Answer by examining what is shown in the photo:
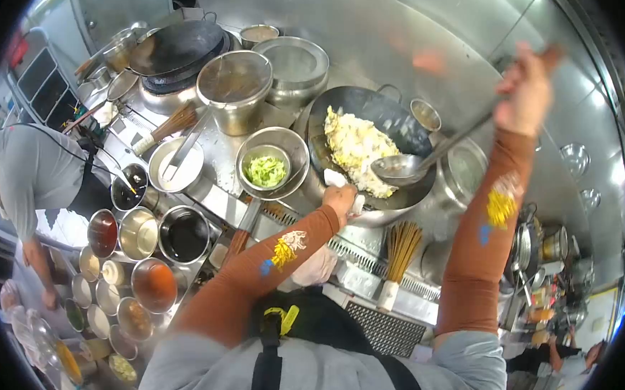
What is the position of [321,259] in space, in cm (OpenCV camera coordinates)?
(2.7, 19.0, 62.3)

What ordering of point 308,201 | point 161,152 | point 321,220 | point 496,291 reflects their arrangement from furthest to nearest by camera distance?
point 308,201 → point 161,152 → point 321,220 → point 496,291

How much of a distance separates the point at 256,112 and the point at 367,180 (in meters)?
0.42

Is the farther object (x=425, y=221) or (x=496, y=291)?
(x=425, y=221)

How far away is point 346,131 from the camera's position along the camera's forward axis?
0.66m

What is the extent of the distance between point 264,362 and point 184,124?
78.3 cm

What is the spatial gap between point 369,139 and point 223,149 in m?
0.51

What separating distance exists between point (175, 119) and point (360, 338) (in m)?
0.87

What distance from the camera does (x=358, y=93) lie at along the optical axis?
2.256 feet

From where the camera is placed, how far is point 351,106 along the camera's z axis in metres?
0.69

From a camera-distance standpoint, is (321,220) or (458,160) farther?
(458,160)

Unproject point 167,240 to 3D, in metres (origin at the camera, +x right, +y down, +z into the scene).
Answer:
(-0.412, 0.131, 0.513)

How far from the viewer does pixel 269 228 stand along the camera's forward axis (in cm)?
63.0

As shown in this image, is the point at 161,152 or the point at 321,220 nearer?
the point at 321,220

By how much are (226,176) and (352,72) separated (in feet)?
2.63

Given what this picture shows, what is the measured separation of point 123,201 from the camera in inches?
21.24

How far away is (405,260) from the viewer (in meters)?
0.66

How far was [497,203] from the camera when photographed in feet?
0.67

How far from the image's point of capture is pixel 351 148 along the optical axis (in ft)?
2.13

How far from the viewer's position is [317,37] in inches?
37.22

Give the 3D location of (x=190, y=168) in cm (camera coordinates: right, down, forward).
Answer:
(-36.3, -7.8, 57.7)

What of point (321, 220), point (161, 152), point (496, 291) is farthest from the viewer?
point (161, 152)

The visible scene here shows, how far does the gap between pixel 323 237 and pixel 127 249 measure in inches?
23.69
